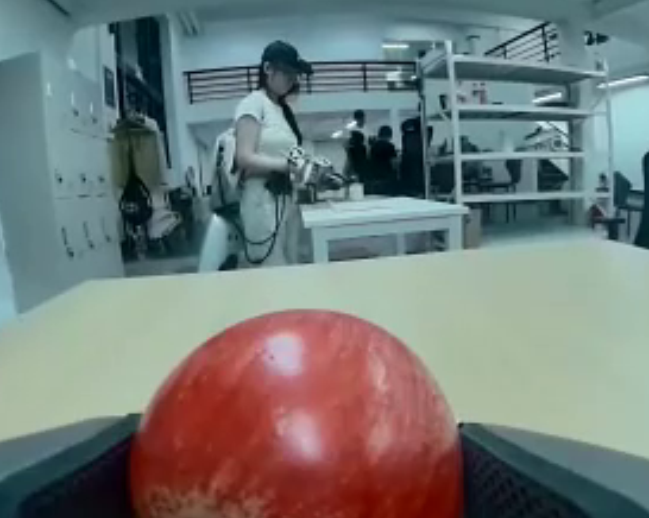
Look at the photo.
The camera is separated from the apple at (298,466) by 0.06 metres.
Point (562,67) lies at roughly 2.70 metres from the camera.
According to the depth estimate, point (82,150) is 2.00 metres from the camera.
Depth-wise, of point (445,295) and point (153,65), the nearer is point (445,295).
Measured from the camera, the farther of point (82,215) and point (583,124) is point (583,124).
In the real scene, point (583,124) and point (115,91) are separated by 5.13 metres, point to point.
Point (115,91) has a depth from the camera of 3.46 metres.
